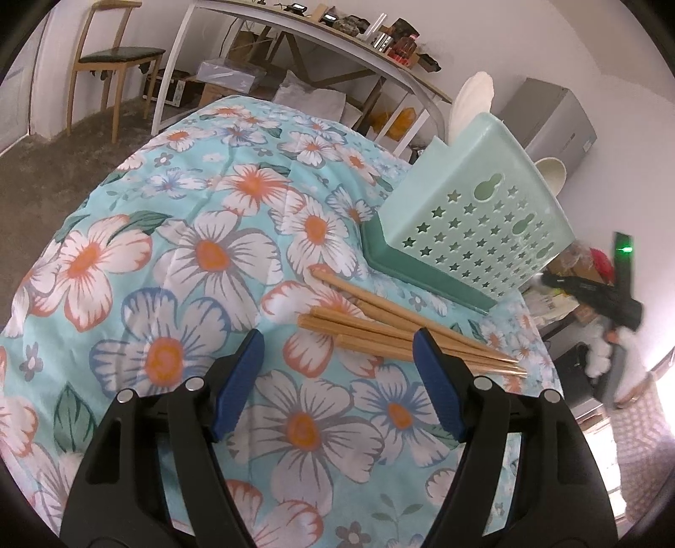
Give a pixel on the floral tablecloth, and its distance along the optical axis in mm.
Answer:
(203, 261), 108 mm

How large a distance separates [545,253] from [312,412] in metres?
0.25

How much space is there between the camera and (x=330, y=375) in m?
0.12

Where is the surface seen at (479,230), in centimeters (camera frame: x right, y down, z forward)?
(10.6, -2.9, 17.6)

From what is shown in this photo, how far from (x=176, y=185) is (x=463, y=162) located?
0.18m

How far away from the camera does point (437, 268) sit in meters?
0.21

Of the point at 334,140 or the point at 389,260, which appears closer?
the point at 389,260

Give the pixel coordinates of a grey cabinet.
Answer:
(553,122)

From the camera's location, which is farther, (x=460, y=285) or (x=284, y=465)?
(x=460, y=285)

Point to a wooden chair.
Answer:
[113, 59]

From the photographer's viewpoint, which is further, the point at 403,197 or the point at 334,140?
the point at 334,140

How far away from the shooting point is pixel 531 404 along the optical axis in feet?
0.20

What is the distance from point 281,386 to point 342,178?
19.7cm

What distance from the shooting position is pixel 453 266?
0.675 ft

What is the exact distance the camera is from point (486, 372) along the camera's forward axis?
0.611 ft

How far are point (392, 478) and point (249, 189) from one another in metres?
0.19

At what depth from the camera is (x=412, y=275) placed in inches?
8.12

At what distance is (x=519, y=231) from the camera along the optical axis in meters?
0.17

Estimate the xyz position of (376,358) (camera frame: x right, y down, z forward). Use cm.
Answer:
(2.1, 5.0, 13.8)

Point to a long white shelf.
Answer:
(309, 27)

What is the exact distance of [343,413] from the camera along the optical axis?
107mm

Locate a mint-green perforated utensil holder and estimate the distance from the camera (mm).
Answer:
(477, 210), 163 mm
